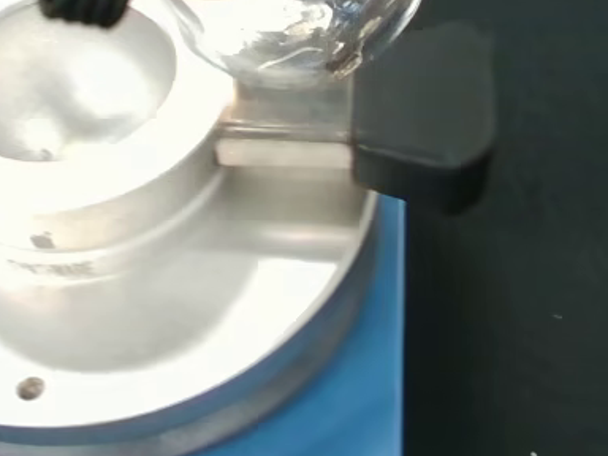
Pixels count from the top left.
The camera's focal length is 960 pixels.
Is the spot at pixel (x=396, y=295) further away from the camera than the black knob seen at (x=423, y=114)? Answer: yep
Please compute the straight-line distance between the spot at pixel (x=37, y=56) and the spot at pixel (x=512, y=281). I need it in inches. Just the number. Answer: 6.7
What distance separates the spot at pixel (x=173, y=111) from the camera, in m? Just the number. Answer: 0.211
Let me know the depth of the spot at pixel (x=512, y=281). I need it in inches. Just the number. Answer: 12.6
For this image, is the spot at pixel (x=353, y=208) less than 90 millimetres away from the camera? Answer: nope
